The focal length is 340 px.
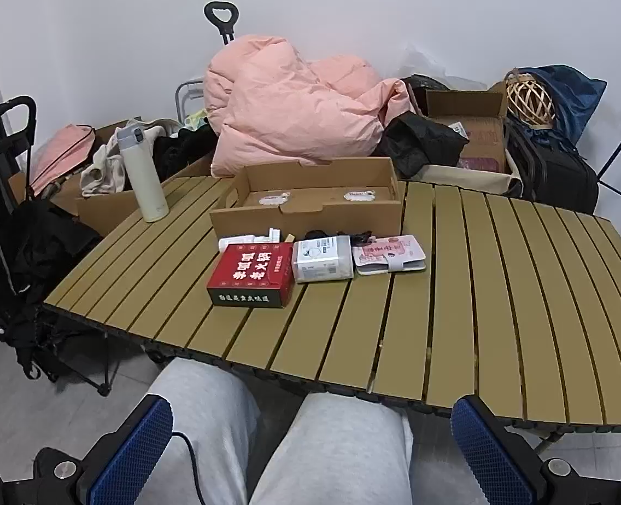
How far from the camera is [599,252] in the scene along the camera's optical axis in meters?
0.472

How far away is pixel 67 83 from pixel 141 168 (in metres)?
1.443

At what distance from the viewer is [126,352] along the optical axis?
3.302 feet

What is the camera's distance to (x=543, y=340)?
0.343 m

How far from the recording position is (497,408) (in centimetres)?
28.4

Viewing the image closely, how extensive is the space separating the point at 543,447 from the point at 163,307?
684 millimetres

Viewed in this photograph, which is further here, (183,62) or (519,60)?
(183,62)

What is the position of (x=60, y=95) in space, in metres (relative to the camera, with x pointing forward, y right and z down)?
(1.344, -1.377, -0.941)

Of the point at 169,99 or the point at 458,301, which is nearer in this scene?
the point at 458,301

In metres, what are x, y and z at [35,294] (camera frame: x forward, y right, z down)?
(0.778, -0.852, 0.092)

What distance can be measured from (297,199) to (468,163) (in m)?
0.441

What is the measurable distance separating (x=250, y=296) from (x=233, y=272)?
4.9 centimetres

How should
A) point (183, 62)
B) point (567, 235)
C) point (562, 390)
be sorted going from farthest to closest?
point (183, 62), point (567, 235), point (562, 390)

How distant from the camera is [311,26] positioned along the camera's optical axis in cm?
101.0

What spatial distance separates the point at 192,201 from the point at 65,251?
0.455 m

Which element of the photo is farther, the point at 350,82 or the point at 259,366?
the point at 350,82

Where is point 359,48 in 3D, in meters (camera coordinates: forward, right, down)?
(1.019, 0.168, -0.724)

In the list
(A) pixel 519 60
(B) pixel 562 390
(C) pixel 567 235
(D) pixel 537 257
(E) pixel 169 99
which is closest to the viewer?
(B) pixel 562 390

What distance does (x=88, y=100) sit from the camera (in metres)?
1.374

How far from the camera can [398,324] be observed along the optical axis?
15.56 inches

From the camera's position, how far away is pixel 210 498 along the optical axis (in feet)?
0.864

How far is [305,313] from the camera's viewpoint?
1.399ft

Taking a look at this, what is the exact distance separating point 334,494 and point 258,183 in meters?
0.627
